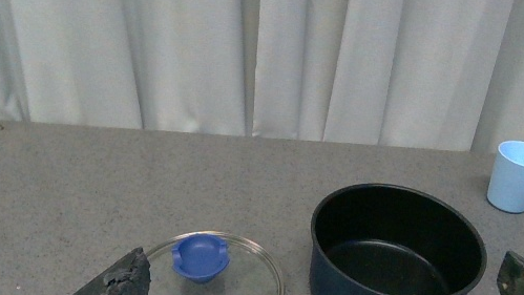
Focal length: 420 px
| gripper approach distance the pot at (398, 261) | 0.301 m |
| finger-to-lid knob gap | 0.334 m |
| the pot left/right from fingers | right: 0.126 m |
